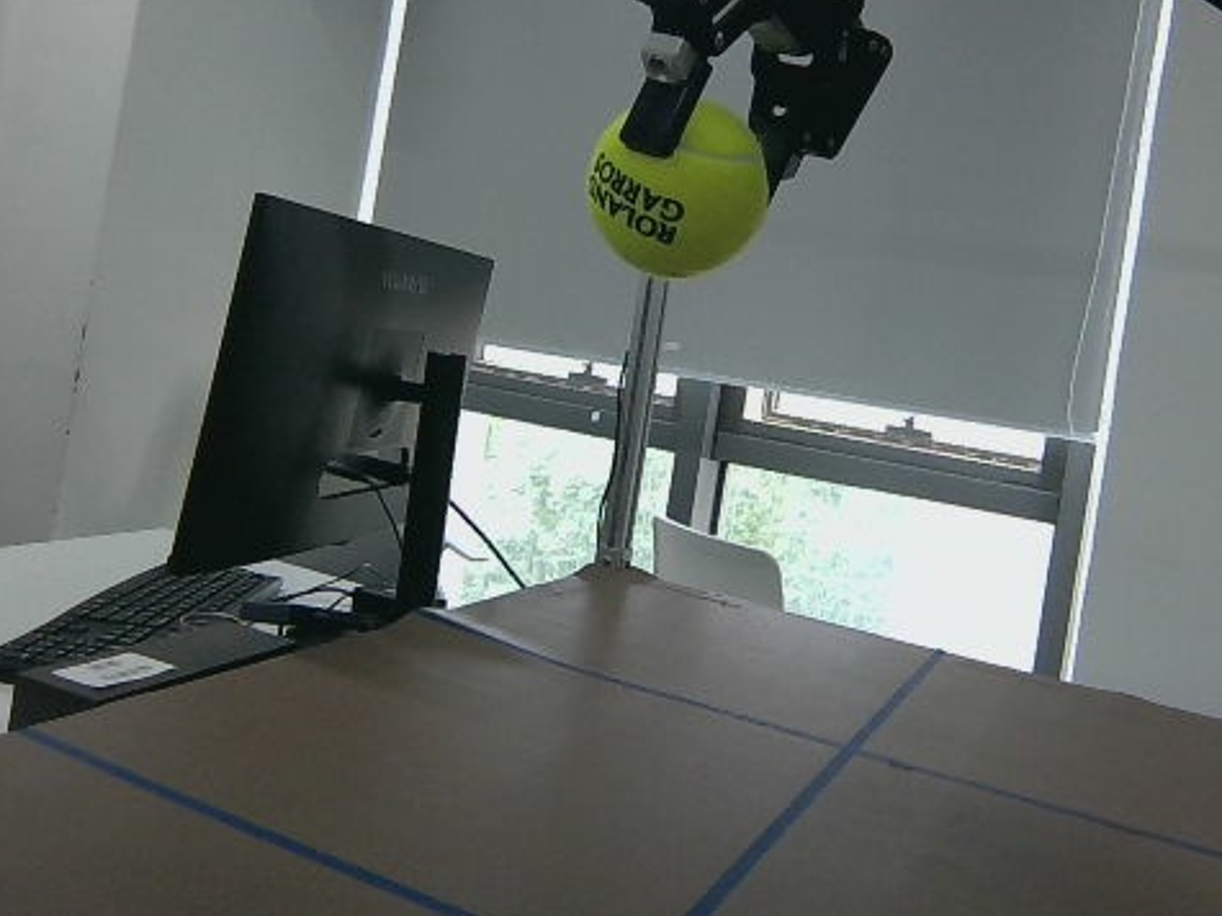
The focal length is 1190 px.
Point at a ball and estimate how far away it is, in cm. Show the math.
Location: (677, 217)
Edge pixels: (589, 206), (765, 177)
Span in the image = sqrt((765 - 589)^2 + (206 - 177)^2) = 178 px
True span: about 6.3 cm
Distance from the camera = focal length * true span / span in the image = 1190 * 6.3 / 178 = 42.1 cm
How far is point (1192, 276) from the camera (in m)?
2.174
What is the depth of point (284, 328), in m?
1.007
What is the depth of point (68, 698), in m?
0.840
